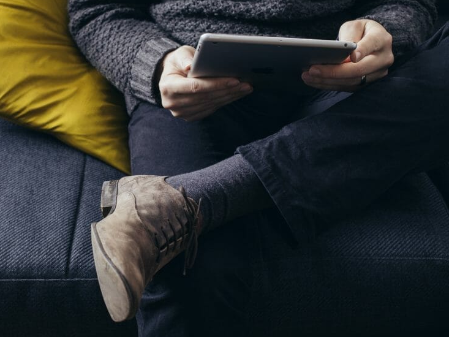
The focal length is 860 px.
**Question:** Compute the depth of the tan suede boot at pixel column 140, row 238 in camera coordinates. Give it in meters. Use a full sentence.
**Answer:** The camera sees the tan suede boot at pixel column 140, row 238 at a depth of 1.165 meters.

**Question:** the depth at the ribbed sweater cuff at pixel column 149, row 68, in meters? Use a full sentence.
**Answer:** In camera coordinates, the ribbed sweater cuff at pixel column 149, row 68 has a depth of 1.317 meters.

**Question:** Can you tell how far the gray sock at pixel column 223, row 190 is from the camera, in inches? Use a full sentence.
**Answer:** In this image, the depth of the gray sock at pixel column 223, row 190 is roughly 48.5 inches.

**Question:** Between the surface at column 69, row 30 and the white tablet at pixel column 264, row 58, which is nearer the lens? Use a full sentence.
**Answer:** In this photo, of the white tablet at pixel column 264, row 58 and the surface at column 69, row 30, the one closer to the camera is the white tablet at pixel column 264, row 58.

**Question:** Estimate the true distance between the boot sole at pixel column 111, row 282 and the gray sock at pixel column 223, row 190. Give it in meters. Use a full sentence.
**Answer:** A string stretched from the boot sole at pixel column 111, row 282 to the gray sock at pixel column 223, row 190 would measure 0.220 meters.

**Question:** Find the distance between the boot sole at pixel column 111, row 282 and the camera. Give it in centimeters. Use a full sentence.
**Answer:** Relative to the camera, the boot sole at pixel column 111, row 282 sits at a depth of 113.0 centimeters.

